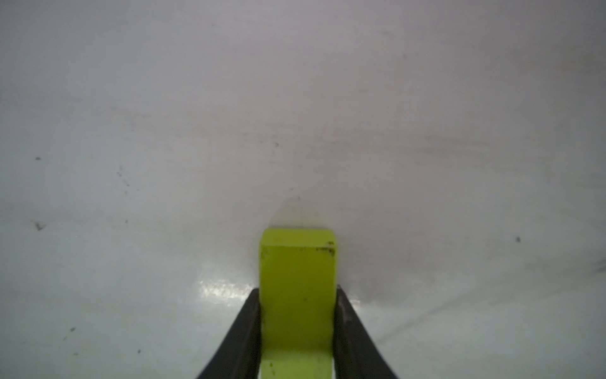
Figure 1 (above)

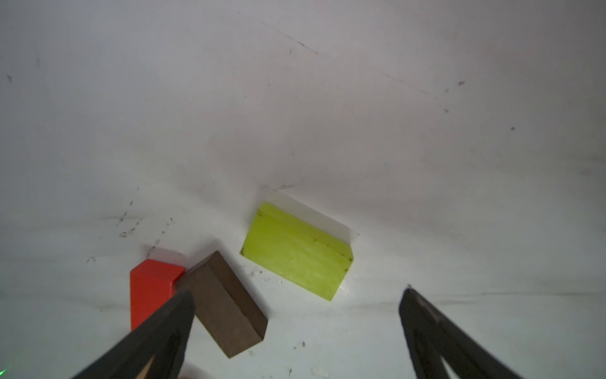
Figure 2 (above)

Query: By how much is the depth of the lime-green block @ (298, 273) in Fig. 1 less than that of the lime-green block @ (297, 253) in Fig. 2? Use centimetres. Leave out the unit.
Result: 4.1
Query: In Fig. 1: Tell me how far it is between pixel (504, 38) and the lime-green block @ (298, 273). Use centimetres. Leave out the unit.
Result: 11.2
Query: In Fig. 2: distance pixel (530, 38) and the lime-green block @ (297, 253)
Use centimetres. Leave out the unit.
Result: 15.5
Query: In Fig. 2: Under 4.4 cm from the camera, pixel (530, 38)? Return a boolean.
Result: false
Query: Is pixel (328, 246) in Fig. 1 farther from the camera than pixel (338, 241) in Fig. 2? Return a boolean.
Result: false
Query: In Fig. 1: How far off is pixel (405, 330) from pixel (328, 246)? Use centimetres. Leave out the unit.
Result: 6.2
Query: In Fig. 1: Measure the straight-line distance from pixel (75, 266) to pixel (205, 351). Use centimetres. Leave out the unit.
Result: 7.3
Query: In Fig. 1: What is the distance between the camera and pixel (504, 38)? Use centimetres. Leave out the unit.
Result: 7.8
